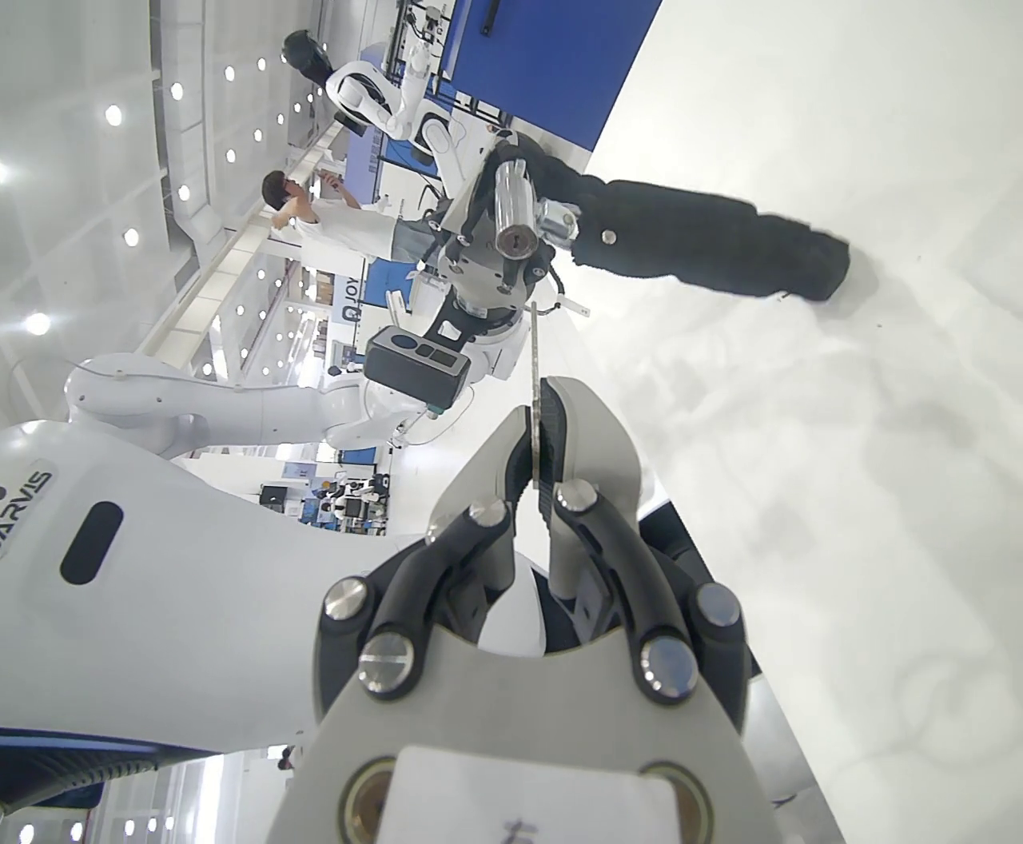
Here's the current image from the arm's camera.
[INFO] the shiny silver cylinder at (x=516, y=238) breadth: 18 mm.
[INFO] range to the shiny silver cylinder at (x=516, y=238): 170 mm.
